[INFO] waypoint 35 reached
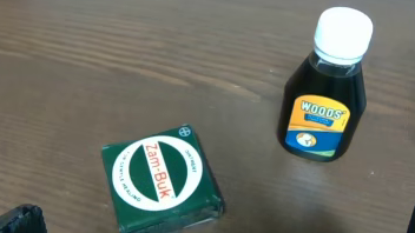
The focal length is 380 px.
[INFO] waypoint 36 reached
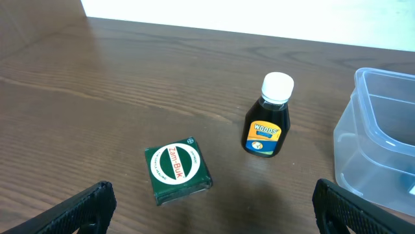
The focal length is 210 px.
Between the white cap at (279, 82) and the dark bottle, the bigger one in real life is the dark bottle.
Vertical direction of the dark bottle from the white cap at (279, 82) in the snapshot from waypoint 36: down
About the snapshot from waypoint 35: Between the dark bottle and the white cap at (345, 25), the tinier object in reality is the white cap.
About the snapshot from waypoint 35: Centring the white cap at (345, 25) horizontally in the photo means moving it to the left.
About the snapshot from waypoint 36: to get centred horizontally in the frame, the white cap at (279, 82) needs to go left.
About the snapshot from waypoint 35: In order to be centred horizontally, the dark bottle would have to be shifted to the left.
